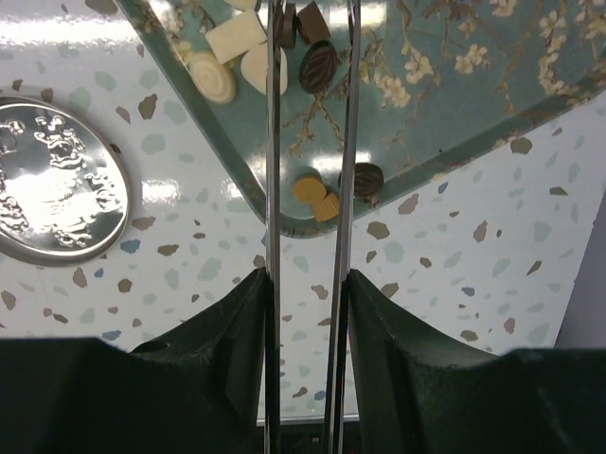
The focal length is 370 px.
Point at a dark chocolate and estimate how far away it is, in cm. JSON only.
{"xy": [369, 180], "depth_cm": 29.1}
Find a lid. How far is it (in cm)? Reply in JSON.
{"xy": [63, 188], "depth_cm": 29.8}
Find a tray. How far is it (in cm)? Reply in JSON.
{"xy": [461, 76], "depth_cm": 27.6}
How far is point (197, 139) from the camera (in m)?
0.290
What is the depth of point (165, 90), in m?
0.274
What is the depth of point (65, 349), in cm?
3.4
